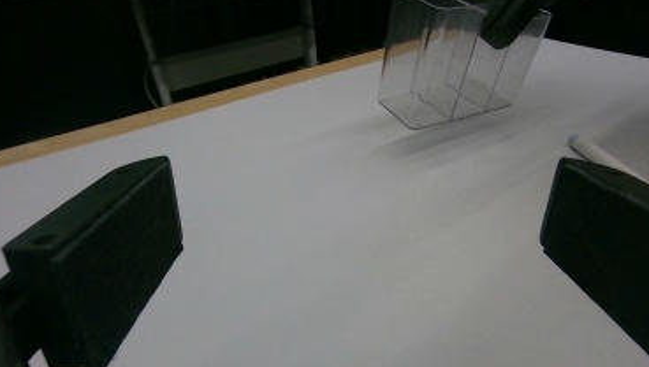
Can you tell if the spot at pixel (375,316) is more than 300 mm away from the camera? Yes or no?
Answer:
No.
the spot at pixel (539,64) or the box @ (452,60) nearer to camera
Answer:
The box @ (452,60).
What is the depth value of the spot at pixel (394,30) (millimeters)?
Answer:
About 309 mm.
Give the depth of the spot at pixel (609,153) relative to the camera. Give it in millimeters.
Answer:
About 336 mm.
What's the distance from my viewpoint to the spot at pixel (479,352) (millimeters)?
Answer:
About 195 mm.
What's the straight distance from the spot at pixel (539,64) over to the box @ (452,60) (millimeters)?
Answer:
About 314 mm.
Can you tell how far the spot at pixel (619,350) is from the camera (millimeters)?
Answer:
About 188 mm.
Next, the distance between the spot at pixel (619,350) and the spot at pixel (394,30). Give it in millimeters.
Answer:
About 259 mm.
